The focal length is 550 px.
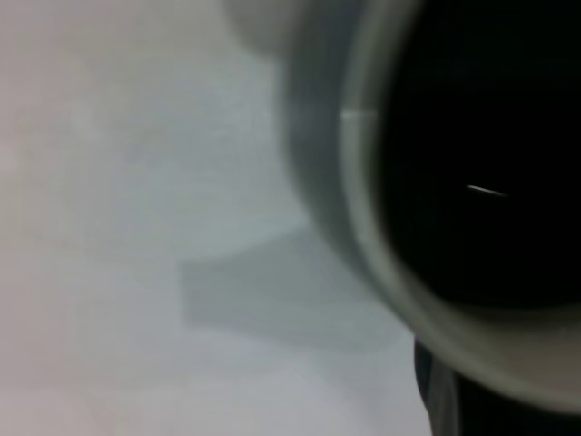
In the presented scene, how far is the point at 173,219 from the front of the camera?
0.17m

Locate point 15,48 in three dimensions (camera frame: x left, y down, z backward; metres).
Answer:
(0.075, -0.048, -0.154)

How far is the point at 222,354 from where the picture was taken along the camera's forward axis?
7.08 inches

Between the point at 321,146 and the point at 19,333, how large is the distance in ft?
0.36

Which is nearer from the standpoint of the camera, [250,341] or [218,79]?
[218,79]

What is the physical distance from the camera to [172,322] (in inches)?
6.94

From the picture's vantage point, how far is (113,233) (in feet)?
0.55

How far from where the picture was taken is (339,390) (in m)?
0.18

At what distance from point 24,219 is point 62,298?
0.03 m

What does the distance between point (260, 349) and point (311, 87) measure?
0.276 feet

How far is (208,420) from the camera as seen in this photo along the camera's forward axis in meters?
0.19

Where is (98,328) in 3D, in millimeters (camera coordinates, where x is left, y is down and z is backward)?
(59, 33, -176)

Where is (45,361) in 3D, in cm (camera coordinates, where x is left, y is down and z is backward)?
(7.6, 4.4, -17.8)

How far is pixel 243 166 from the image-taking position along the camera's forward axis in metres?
0.17

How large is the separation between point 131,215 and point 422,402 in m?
0.11

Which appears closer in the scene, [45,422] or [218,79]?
[218,79]

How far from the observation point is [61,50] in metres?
0.15

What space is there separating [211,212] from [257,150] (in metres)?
0.02

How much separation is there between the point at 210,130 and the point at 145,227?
0.04m

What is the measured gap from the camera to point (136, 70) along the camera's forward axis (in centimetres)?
15.7

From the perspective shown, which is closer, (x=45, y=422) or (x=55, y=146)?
(x=55, y=146)
